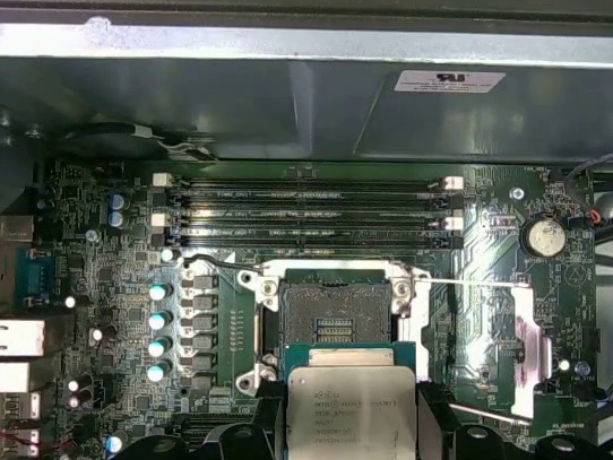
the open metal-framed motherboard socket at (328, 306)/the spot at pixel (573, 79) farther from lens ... open metal-framed motherboard socket at (328, 306)
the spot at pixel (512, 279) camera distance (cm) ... 24.0
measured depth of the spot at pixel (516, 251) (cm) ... 24.1
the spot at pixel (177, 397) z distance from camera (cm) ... 24.0
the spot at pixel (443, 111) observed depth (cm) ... 16.2
